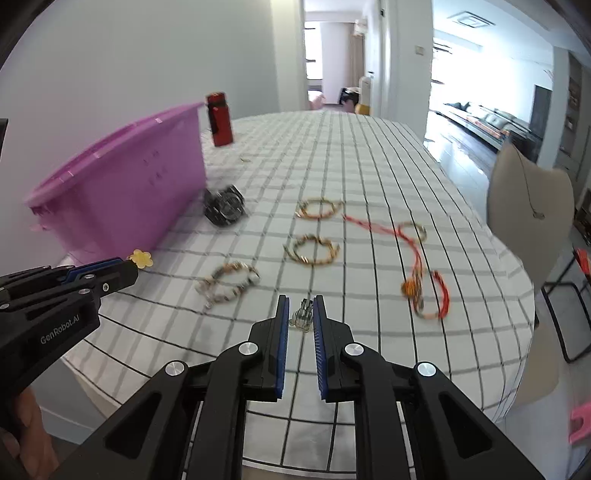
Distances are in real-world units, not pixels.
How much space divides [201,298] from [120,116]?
612mm

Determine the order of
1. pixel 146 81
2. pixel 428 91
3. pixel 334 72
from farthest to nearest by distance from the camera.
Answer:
1. pixel 334 72
2. pixel 428 91
3. pixel 146 81

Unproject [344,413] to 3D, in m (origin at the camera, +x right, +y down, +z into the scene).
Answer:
(0.042, 0.150, 0.160)

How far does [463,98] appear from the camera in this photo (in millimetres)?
4240

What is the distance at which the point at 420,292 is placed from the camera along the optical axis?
248mm

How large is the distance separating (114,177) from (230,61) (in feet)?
3.966

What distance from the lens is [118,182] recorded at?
9.14 inches

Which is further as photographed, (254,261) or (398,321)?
(254,261)

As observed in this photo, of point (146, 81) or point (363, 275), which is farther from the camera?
point (146, 81)

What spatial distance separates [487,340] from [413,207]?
10.49 inches

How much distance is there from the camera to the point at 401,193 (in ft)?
1.391

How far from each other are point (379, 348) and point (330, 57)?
6.205 meters

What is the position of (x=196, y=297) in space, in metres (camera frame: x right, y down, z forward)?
(-0.122, 0.070, 0.265)

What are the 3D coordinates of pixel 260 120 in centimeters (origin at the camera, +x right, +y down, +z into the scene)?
(-16.3, -55.1, 97.4)

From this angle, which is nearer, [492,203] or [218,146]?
[492,203]

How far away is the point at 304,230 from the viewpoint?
0.348 meters

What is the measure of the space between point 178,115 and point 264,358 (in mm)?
391

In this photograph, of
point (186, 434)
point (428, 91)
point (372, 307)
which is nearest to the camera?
point (186, 434)

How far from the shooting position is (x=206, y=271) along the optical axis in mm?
297

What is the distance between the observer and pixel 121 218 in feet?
0.828

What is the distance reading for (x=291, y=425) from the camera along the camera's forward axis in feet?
0.507

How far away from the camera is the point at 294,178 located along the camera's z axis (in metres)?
0.481

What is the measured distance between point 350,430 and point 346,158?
558 mm
